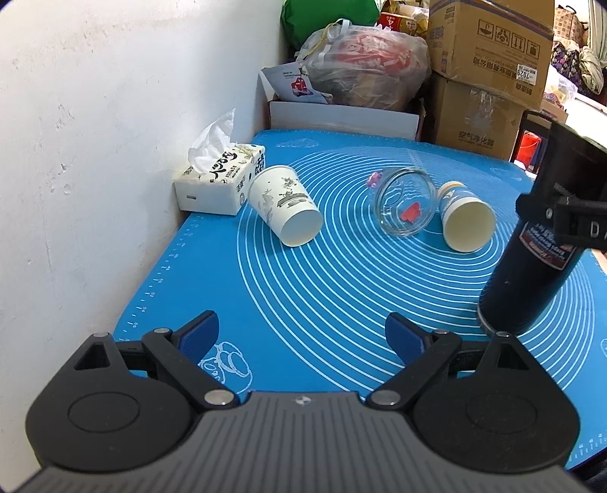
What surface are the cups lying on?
They are lying on a blue mat with white printed markings.

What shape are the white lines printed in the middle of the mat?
They are concentric circles, one inside another.

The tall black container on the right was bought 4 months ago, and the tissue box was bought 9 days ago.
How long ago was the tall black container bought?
4 months ago

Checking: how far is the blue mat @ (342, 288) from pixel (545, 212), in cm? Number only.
19.4

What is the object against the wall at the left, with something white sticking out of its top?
It is a box of tissues with a tissue pulled partly out.

